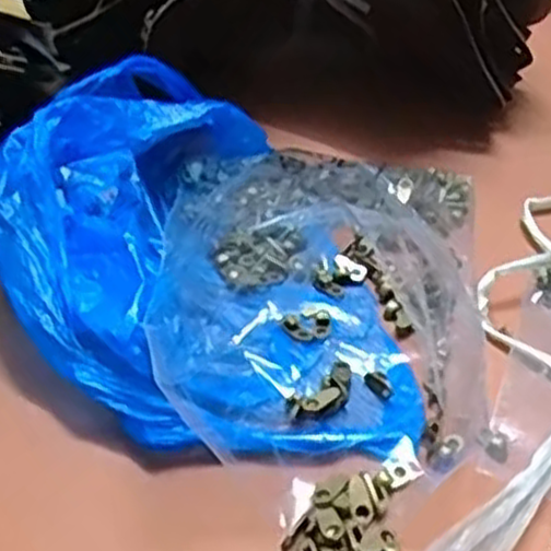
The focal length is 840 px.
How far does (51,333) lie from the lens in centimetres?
35.9

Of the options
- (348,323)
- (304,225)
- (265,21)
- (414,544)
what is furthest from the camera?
(265,21)

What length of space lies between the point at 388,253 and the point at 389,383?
90mm

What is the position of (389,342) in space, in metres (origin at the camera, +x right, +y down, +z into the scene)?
(0.054, 0.032, 0.396)

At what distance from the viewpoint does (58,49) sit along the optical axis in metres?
0.524

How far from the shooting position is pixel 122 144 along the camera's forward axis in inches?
17.77

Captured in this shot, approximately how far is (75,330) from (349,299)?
133 mm

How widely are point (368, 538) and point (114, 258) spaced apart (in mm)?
163

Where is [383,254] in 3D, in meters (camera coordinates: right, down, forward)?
(0.057, -0.011, 0.439)

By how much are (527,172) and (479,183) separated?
3.8 centimetres

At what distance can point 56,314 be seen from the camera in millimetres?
364

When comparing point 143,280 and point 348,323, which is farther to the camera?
point 348,323

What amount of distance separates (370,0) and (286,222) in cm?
18.9

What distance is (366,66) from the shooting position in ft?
1.926

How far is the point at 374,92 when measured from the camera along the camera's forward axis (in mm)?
601

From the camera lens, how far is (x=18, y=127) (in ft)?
1.366

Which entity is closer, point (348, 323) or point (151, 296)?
point (151, 296)

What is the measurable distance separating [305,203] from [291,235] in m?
0.023

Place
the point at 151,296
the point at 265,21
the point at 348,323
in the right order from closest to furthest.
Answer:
1. the point at 151,296
2. the point at 348,323
3. the point at 265,21

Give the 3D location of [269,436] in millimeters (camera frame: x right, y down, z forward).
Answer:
(-2, 64, 344)

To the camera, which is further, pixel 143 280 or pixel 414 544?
pixel 143 280

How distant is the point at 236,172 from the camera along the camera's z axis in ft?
1.592

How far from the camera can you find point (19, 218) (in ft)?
1.286
